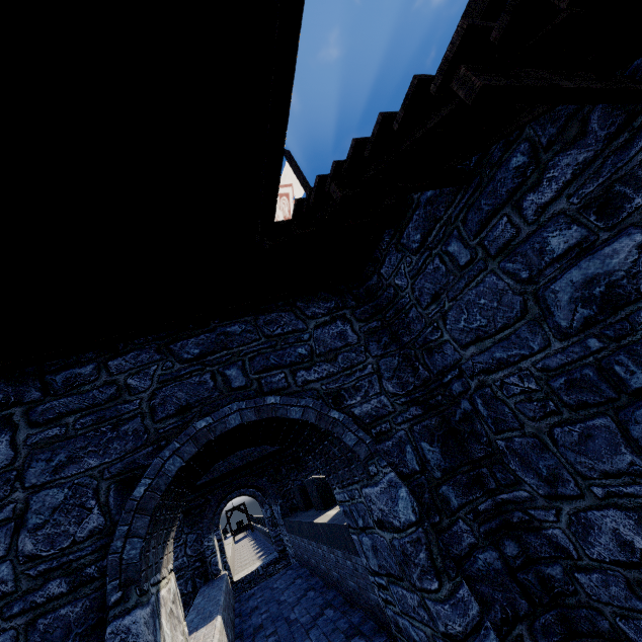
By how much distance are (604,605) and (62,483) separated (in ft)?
20.4

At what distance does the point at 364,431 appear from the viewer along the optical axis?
468cm

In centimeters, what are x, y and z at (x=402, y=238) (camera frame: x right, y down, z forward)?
(124, -125, 491)

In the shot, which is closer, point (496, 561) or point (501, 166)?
point (501, 166)

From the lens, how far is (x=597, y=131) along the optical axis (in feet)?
8.45

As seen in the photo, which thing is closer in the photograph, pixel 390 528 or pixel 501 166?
pixel 501 166

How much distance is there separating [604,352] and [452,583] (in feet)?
10.1

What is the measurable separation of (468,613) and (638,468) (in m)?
2.43

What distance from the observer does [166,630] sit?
3.74 metres

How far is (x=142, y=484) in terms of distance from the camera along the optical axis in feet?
12.3

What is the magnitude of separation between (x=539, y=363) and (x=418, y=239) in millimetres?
2187

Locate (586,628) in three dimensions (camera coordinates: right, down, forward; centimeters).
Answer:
(315, 364, 384)

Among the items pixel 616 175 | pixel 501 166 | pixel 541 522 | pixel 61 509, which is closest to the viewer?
pixel 616 175

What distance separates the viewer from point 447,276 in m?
4.35

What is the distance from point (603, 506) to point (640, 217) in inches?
113

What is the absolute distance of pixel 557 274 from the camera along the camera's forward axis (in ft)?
10.3

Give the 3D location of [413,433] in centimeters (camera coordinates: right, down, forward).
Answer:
(139, 170, 488)

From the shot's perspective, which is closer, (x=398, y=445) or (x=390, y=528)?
(x=390, y=528)

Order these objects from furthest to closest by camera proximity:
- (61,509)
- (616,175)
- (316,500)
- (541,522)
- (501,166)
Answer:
(316,500), (541,522), (61,509), (501,166), (616,175)

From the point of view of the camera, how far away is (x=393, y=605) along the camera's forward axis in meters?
4.87

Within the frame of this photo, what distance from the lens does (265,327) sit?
17.1 feet

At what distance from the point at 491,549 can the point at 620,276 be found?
12.4ft

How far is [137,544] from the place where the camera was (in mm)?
3466
